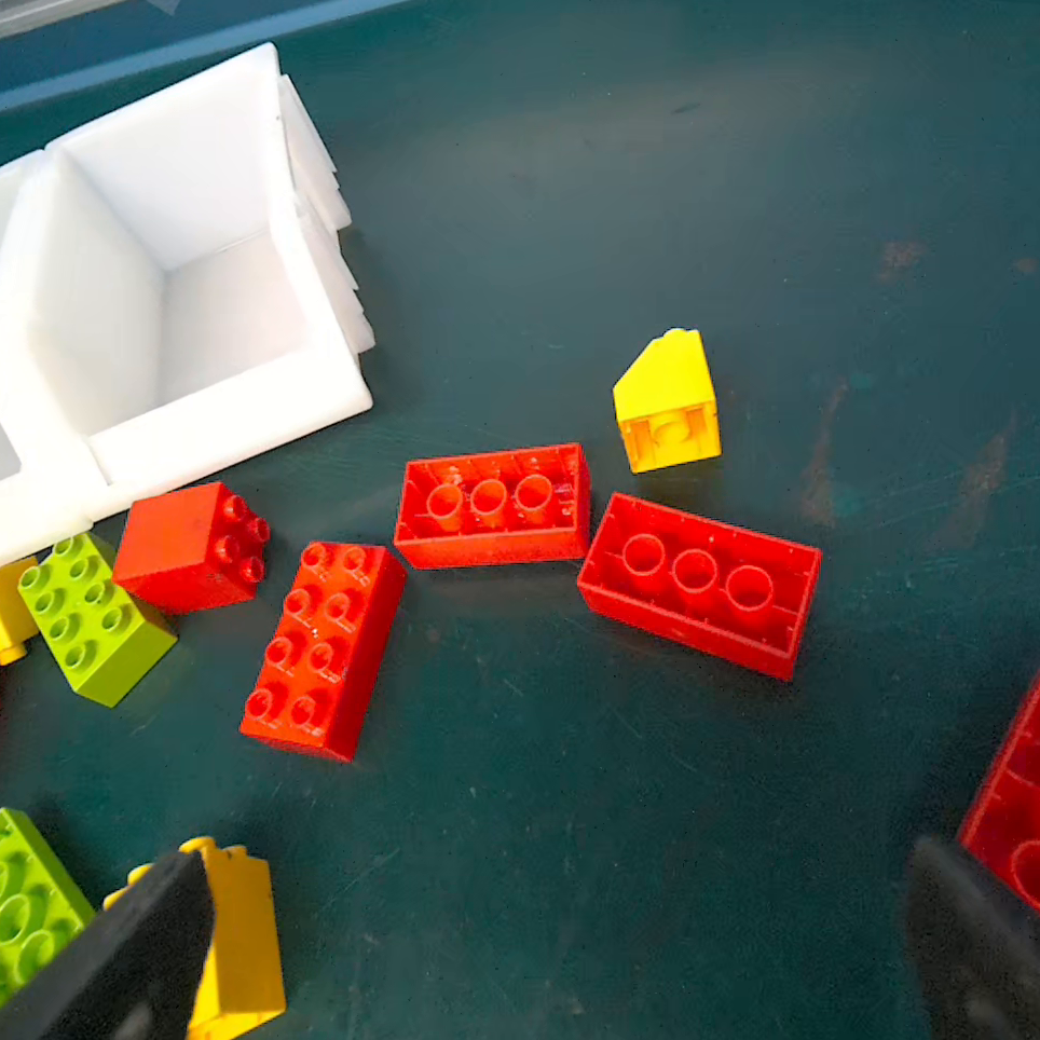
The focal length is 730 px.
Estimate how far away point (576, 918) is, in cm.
19.6
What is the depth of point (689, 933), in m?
0.187
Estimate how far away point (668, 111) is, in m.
0.366
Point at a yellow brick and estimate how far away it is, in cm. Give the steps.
Location: (666, 407)
Opposite edges: (615, 409), (713, 388)
Size in the image = sqrt((713 - 615)^2 + (409 - 388)^2) = 100 px
Real size ≈ 3.2 cm
Depth = focal length * real size / size in the image = 730 * 3.2 / 100 = 23.4 cm
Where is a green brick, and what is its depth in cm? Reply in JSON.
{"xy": [11, 911], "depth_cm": 23.1}
